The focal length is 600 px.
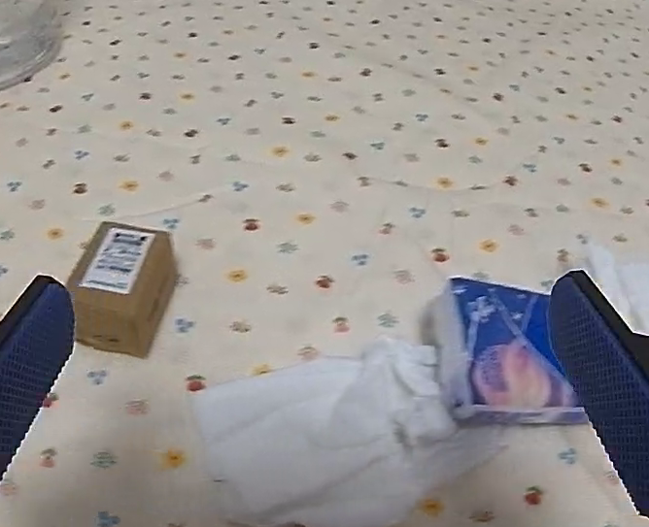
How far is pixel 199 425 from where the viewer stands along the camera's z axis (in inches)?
8.10

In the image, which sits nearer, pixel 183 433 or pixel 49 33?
pixel 183 433

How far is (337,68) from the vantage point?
37.4cm

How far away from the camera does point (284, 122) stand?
1.090 ft

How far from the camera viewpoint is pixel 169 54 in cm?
37.4

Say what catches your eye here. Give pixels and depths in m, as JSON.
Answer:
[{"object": "small brown box", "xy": [122, 287], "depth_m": 0.209}, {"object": "blue packet", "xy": [503, 355], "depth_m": 0.205}]

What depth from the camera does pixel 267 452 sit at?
0.198 m

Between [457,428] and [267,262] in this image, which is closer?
[457,428]

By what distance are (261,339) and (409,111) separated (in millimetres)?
182

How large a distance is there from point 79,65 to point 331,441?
0.964ft

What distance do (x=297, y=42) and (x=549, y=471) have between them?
12.57 inches

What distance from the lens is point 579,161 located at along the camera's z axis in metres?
0.329

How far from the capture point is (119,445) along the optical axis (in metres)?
0.197

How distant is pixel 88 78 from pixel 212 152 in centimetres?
11.2

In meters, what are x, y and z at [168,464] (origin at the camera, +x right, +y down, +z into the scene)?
(-0.052, 0.072, 0.195)

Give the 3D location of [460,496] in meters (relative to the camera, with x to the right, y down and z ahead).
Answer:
(0.046, 0.084, 0.196)

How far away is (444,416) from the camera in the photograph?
0.632 feet

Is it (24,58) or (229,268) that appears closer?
(229,268)
